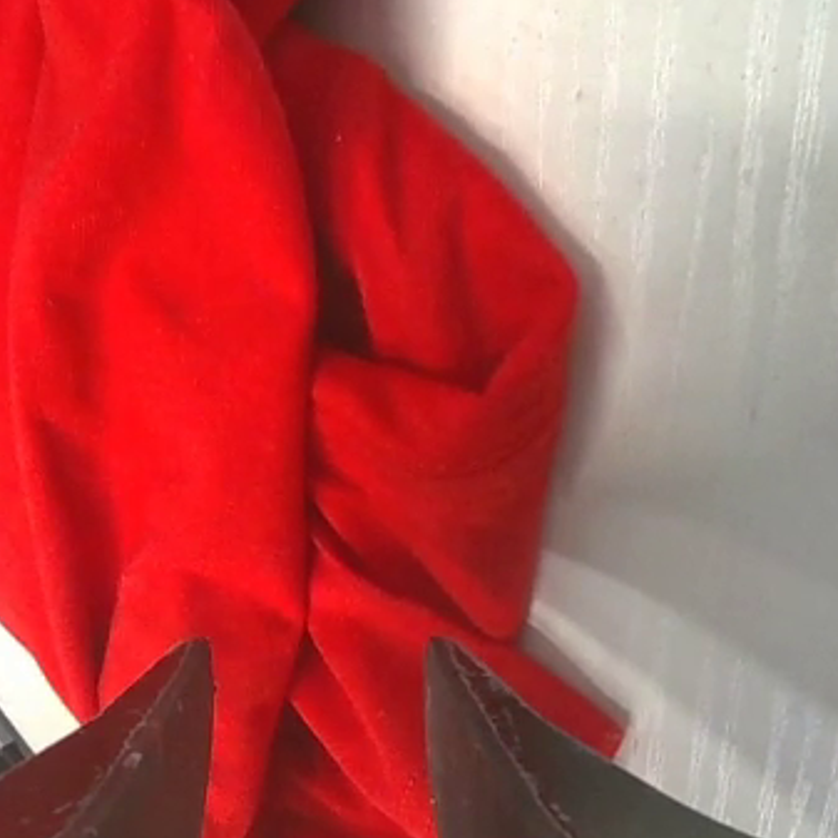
Lateral shift needed to align the end effector with the red cloth seen at [220, 336]?
=> Best guess: 14 mm to the left.
